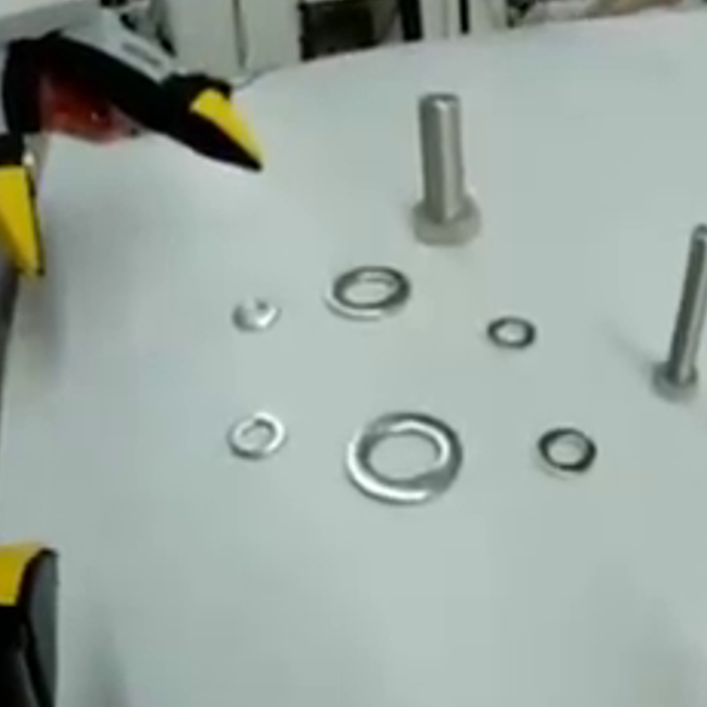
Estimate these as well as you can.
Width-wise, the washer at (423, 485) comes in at 3.6 centimeters.
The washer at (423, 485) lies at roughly 18.8 centimeters from the camera.
